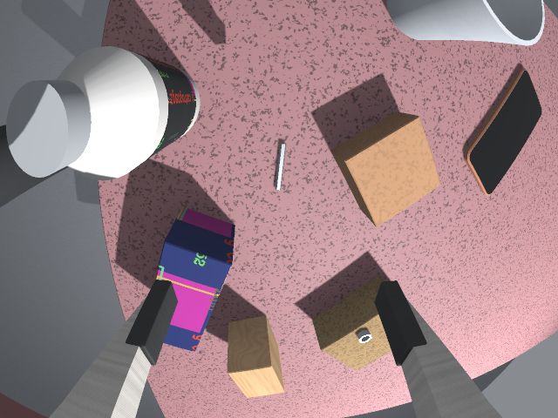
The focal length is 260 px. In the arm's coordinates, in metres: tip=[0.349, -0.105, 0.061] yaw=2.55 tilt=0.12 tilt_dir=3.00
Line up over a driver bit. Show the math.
Driver bit: pixel (280, 165)
Where the gripper would land: (260, 187)
Error right in the picture: about 0.015 m
Error up in the picture: about 0.019 m
Picture right, in the arm's axes = (cos(yaw), sin(yaw)) = (cos(2.55), sin(2.55)) = (-0.830, 0.558)
Picture up, in the arm's axes = (-sin(yaw), cos(yaw)) = (-0.558, -0.830)
Move = error right * picture right + error up * picture up = 0.015 * (-0.830, 0.558) + 0.019 * (-0.558, -0.830) = (-0.023, -0.007) m
Target = tip + move = (0.349, -0.105) + (-0.023, -0.007) = (0.326, -0.112) m
Length of the move = sqrt((-0.023)^2 + (-0.007)^2) = 0.024 m
Lined up already (within 0.02 m)? 0.024 >= 0.02, so no
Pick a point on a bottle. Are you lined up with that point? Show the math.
Bottle: pixel (100, 115)
Where the gripper would land: (260, 187)
Error right in the picture: about -0.059 m
Error up in the picture: about 0.070 m
Picture right, in the arm's axes = (cos(yaw), sin(yaw)) = (cos(2.55), sin(2.55)) = (-0.830, 0.558)
Picture up, in the arm's axes = (-sin(yaw), cos(yaw)) = (-0.558, -0.830)
Move = error right * picture right + error up * picture up = -0.059 * (-0.830, 0.558) + 0.070 * (-0.558, -0.830) = (0.010, -0.091) m
Target = tip + move = (0.349, -0.105) + (0.010, -0.091) = (0.359, -0.196) m
Length of the move = sqrt(0.010^2 + (-0.091)^2) = 0.092 m
Lined up (within 0.02 m)? 0.092 >= 0.02, so no
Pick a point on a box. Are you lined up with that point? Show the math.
Box: pixel (194, 272)
Where the gripper would land: (260, 187)
Error right in the picture: about -0.048 m
Error up in the picture: about -0.037 m
Picture right, in the arm's axes = (cos(yaw), sin(yaw)) = (cos(2.55), sin(2.55)) = (-0.830, 0.558)
Picture up, in the arm's axes = (-sin(yaw), cos(yaw)) = (-0.558, -0.830)
Move = error right * picture right + error up * picture up = -0.048 * (-0.830, 0.558) + (-0.037) * (-0.558, -0.830) = (0.060, 0.004) m
Target = tip + move = (0.349, -0.105) + (0.060, 0.004) = (0.409, -0.101) m
Length of the move = sqrt(0.060^2 + 0.004^2) = 0.060 m
Lined up (within 0.02 m)? 0.060 >= 0.02, so no
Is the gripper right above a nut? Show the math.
Nut: pixel (364, 336)
Where the gripper would land: (260, 187)
Error right in the picture: about 0.094 m
Error up in the picture: about -0.137 m
Picture right, in the arm's axes = (cos(yaw), sin(yaw)) = (cos(2.55), sin(2.55)) = (-0.830, 0.558)
Picture up, in the arm's axes = (-sin(yaw), cos(yaw)) = (-0.558, -0.830)
Move = error right * picture right + error up * picture up = 0.094 * (-0.830, 0.558) + (-0.137) * (-0.558, -0.830) = (-0.002, 0.166) m
Target = tip + move = (0.349, -0.105) + (-0.002, 0.166) = (0.347, 0.061) m
Length of the move = sqrt((-0.002)^2 + 0.166^2) = 0.166 m
Lined up (within 0.02 m)? 0.166 >= 0.02, so no
